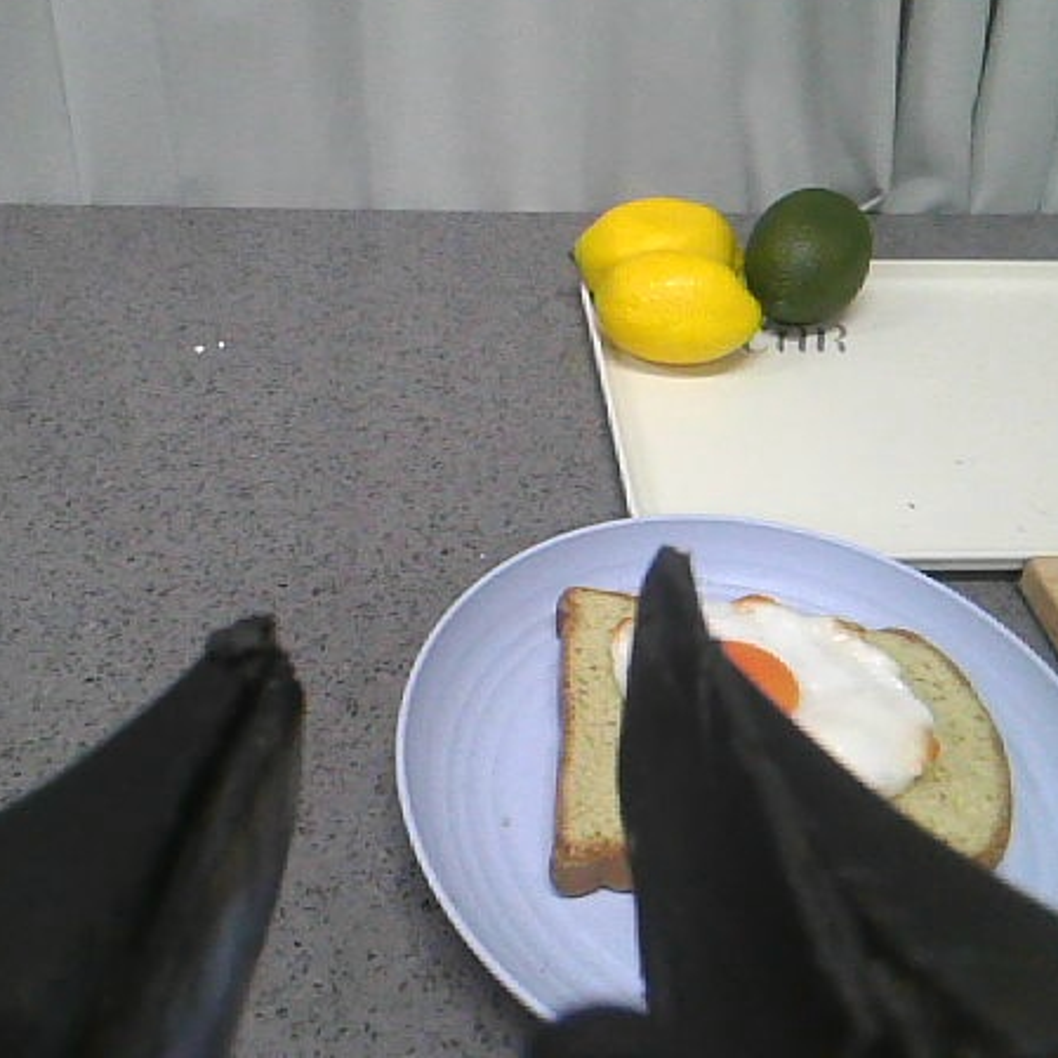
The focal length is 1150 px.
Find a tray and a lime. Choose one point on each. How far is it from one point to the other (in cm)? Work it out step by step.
Tray: at (906, 422), depth ~ 56.6 cm
Lime: at (809, 253), depth ~ 60.6 cm
Offset across the image ~ 9.6 cm
Depth offset = 60.6 - 56.6 = 4.0 cm
Total distance = sqrt(offset across the image**2 + depth offset**2) = sqrt(9.6**2 + 4.0**2) = 10.4 cm
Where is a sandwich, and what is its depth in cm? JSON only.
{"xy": [847, 693], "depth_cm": 37.6}
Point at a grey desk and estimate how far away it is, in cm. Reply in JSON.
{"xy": [83, 470], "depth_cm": 52.0}
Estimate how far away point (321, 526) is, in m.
0.492
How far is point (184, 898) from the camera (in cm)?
7.8
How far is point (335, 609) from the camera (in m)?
0.452
